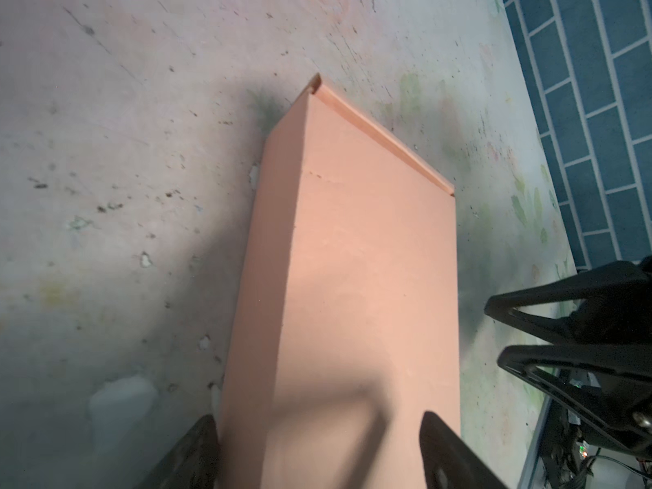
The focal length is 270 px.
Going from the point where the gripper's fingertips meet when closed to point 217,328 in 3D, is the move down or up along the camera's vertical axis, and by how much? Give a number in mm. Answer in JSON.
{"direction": "up", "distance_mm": 26}

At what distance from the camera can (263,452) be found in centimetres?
7.1

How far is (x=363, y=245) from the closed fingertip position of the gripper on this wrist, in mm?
63

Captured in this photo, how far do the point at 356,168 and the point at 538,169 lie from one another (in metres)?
0.480

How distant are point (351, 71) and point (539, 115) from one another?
519mm

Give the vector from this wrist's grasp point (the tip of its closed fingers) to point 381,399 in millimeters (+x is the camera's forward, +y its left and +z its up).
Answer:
(9, -24, 5)

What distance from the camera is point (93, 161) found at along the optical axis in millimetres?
95

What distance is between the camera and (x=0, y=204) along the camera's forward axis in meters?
0.079

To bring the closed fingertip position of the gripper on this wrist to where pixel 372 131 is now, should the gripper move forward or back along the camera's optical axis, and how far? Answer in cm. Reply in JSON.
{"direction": "forward", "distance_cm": 3.7}

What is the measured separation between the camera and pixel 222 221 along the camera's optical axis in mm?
119

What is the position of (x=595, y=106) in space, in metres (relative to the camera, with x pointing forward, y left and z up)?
(0.488, -0.441, 0.209)

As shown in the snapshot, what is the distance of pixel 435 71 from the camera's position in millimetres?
278

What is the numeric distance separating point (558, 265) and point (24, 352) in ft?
1.929

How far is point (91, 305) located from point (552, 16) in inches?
27.82

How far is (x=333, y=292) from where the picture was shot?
9.5cm

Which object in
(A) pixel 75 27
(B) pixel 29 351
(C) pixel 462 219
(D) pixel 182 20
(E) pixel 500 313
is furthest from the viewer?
(C) pixel 462 219

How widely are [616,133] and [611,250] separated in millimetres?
189

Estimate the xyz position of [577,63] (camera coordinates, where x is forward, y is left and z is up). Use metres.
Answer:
(0.490, -0.409, 0.273)

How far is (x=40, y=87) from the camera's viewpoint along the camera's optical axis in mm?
91

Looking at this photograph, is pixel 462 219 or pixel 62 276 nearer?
pixel 62 276

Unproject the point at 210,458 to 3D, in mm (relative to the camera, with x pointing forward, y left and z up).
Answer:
(79, 36, -62)

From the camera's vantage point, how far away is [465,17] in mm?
356

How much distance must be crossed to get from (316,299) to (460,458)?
0.055 m

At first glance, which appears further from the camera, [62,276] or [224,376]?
[224,376]

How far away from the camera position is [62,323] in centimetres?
8.1

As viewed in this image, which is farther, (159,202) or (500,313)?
(500,313)

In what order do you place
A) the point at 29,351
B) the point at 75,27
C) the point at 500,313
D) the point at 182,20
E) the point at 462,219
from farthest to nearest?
the point at 462,219 > the point at 500,313 > the point at 182,20 > the point at 75,27 > the point at 29,351
